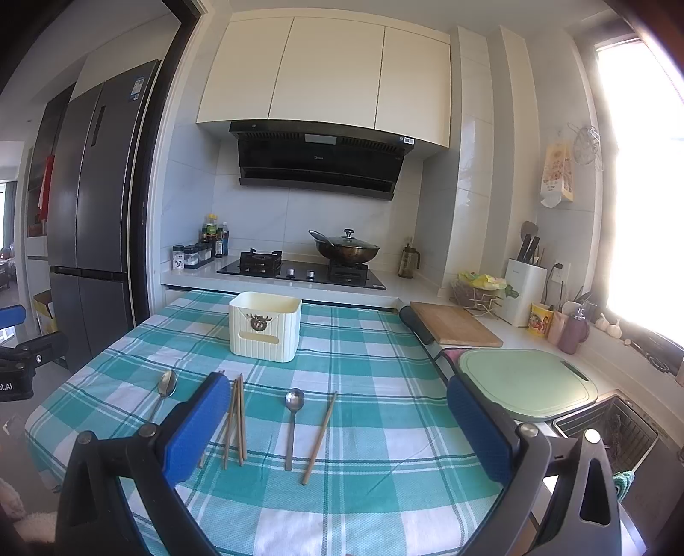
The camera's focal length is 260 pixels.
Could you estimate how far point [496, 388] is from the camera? Maybe 43.0cm.
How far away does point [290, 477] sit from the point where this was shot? It's roughly 29.9cm from the lens.
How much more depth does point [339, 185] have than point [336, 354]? About 68.5cm.
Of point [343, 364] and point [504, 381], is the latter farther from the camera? nope
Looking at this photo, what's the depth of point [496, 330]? Point [496, 330] sits about 79.0cm away.
